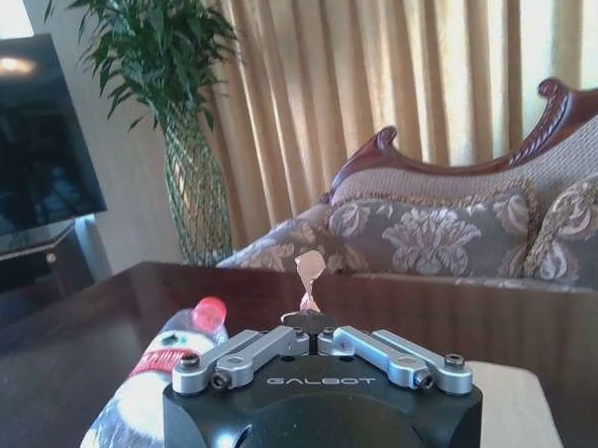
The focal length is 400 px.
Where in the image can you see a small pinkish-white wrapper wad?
(310,274)

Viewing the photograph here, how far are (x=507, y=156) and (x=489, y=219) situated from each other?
0.31 meters

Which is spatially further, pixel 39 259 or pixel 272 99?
pixel 272 99

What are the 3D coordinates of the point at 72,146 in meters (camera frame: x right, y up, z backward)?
(-1.217, 0.415, -2.080)

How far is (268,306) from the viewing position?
47.5cm

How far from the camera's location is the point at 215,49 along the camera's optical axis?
2.06 m

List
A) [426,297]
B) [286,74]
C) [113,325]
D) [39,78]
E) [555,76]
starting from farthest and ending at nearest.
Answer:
1. [286,74]
2. [39,78]
3. [555,76]
4. [113,325]
5. [426,297]

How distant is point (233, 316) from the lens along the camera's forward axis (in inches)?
18.40

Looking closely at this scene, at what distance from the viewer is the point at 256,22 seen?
2311mm

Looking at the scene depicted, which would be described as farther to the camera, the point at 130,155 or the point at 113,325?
the point at 130,155

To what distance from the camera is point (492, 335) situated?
13.56 inches

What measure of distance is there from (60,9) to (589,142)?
8.714ft

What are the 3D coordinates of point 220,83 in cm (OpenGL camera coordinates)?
(-49.7, 89.5, -250.2)

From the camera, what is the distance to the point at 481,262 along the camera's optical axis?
49.92 inches

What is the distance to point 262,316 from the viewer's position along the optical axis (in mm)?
455

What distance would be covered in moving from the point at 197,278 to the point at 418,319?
34.3 centimetres

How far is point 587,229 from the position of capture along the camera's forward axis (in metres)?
1.09

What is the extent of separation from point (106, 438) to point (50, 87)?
7.481ft
